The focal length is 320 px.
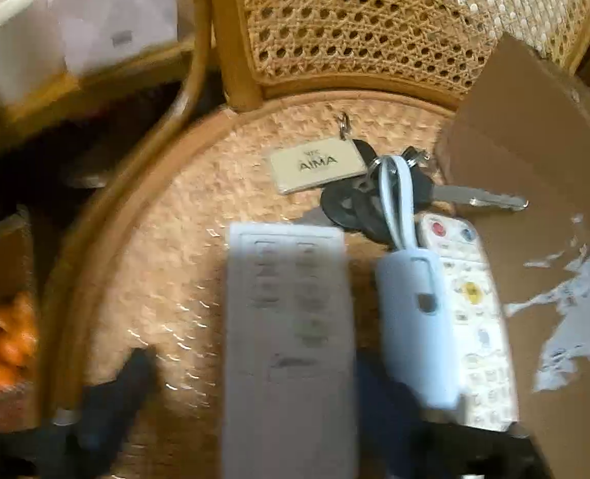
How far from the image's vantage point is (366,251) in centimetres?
15.6

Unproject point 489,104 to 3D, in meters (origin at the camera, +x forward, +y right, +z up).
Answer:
(0.144, 0.113, 0.078)

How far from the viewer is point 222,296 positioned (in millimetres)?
134

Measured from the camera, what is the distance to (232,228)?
0.14 meters

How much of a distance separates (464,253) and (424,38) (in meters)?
0.17

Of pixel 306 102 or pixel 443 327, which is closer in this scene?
pixel 443 327

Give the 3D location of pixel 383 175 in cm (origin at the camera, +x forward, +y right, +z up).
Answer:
(14.9, 4.3, 3.1)

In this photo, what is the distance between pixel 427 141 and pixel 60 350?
26.2 cm

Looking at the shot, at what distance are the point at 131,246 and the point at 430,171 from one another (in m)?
0.19

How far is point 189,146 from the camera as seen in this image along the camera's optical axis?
0.582ft

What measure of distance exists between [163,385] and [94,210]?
0.312 ft

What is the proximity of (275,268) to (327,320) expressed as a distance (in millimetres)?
30

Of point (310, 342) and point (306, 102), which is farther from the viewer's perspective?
point (306, 102)

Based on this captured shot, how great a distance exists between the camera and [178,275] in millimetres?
136

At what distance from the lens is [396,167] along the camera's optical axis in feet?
0.47

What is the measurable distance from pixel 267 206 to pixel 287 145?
0.05m

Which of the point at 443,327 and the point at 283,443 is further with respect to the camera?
the point at 443,327

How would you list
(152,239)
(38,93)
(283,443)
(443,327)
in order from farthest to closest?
1. (38,93)
2. (152,239)
3. (443,327)
4. (283,443)

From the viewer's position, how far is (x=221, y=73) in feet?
0.59

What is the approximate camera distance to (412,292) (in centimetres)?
12.3

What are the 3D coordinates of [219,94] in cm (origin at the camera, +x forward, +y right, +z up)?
(19.8, -4.8, 10.1)

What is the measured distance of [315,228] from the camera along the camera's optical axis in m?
0.14

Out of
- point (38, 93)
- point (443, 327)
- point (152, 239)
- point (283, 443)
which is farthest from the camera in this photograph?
point (38, 93)
